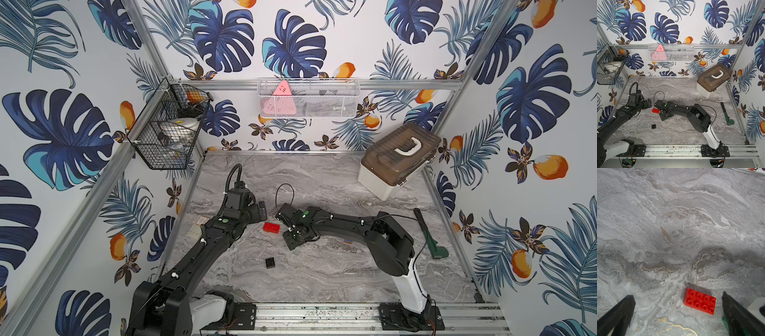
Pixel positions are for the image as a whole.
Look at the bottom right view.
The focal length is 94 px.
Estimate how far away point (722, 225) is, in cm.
28.1
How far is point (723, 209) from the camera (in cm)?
29.9
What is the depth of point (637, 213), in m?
0.251
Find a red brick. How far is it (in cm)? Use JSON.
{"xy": [700, 300], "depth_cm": 19.8}
